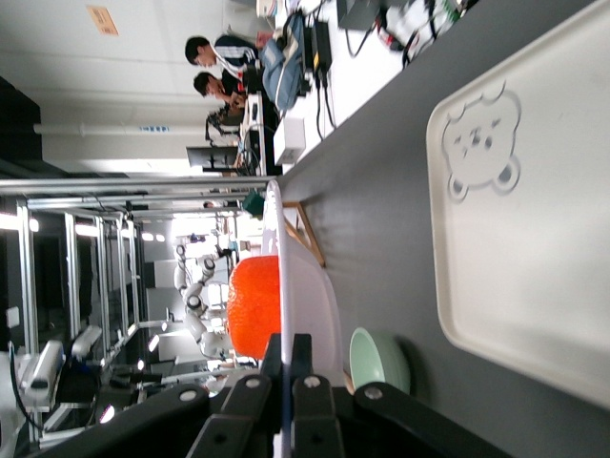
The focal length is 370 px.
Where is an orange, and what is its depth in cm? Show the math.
Pixel: (254, 305)
Edge pixels: (254, 257), (254, 358)
Apparent span = 358 - 257 = 101 px
True span: about 5.7 cm
Distance = focal length * true span / apparent span = 370 * 5.7 / 101 = 20.9 cm
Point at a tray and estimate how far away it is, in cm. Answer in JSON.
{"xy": [533, 239], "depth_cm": 30.3}
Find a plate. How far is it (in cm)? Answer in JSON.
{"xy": [310, 297], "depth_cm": 17.1}
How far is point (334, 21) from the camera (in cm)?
79.9
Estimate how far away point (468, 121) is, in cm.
37.5
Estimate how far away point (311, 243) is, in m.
0.992
